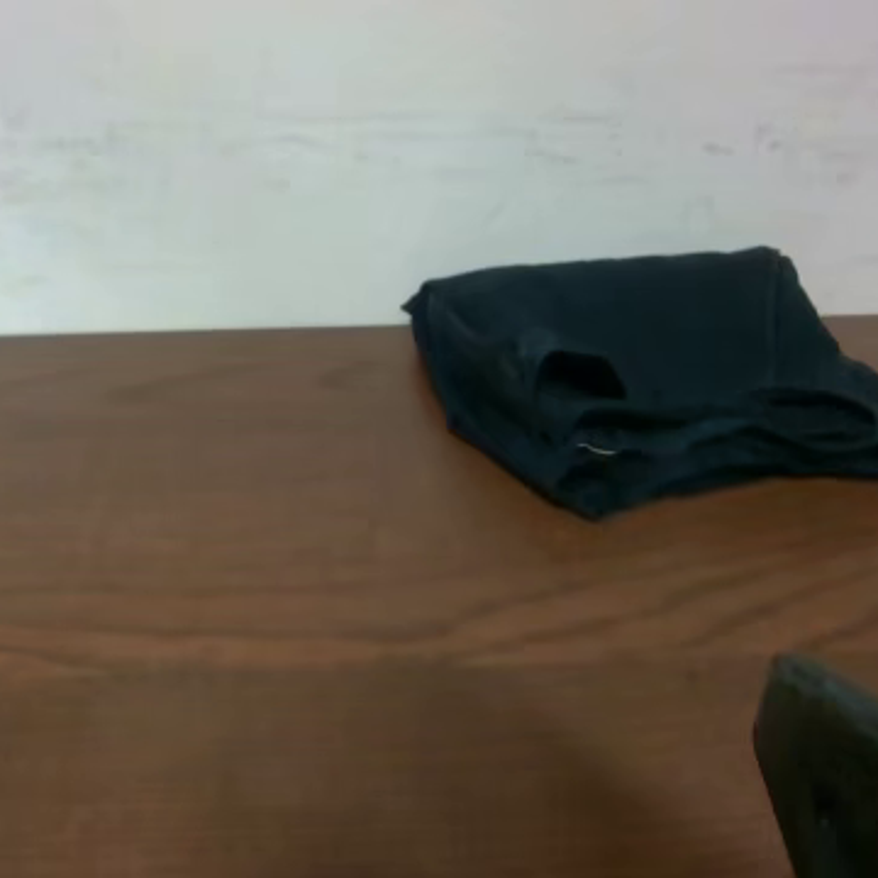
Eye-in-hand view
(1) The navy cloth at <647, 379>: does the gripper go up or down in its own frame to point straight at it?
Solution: In gripper coordinates, pointing straight at the navy cloth at <647, 379> requires the gripper to move down.
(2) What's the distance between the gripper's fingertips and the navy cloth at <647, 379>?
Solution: The fingertips are 16.2 in from the navy cloth at <647, 379>.
